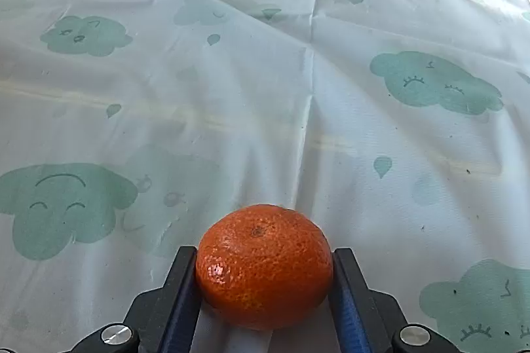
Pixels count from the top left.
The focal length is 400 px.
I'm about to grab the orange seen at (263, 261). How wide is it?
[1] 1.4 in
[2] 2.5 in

1

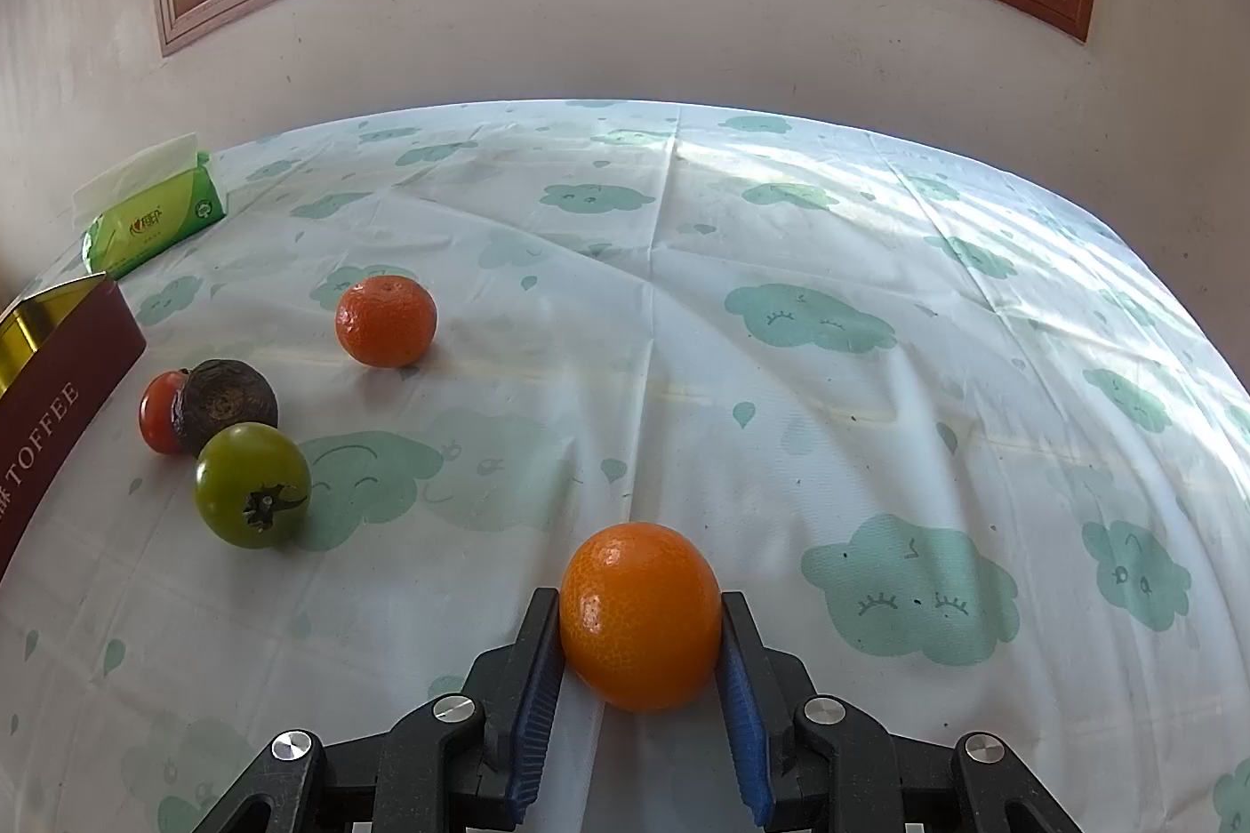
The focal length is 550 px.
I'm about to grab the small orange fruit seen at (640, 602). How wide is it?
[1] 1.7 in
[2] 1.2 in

2

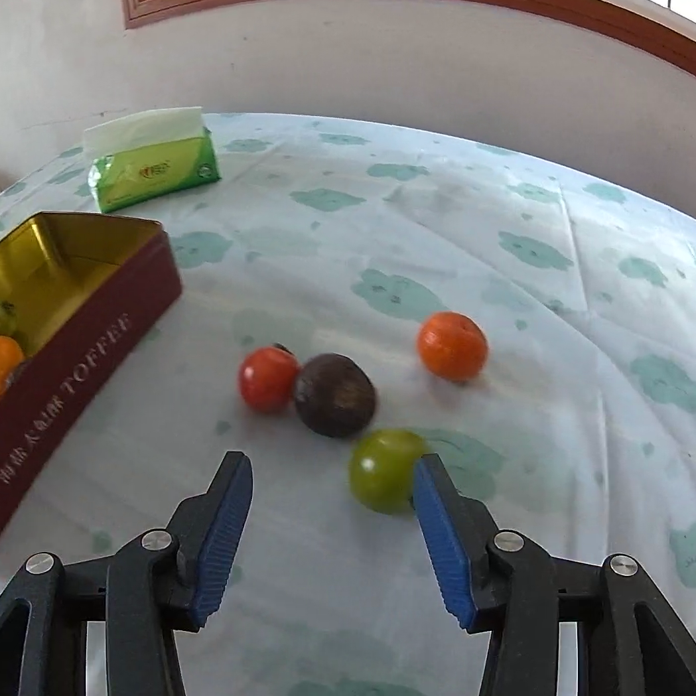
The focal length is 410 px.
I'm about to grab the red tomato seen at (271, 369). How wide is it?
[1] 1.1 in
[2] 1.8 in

1

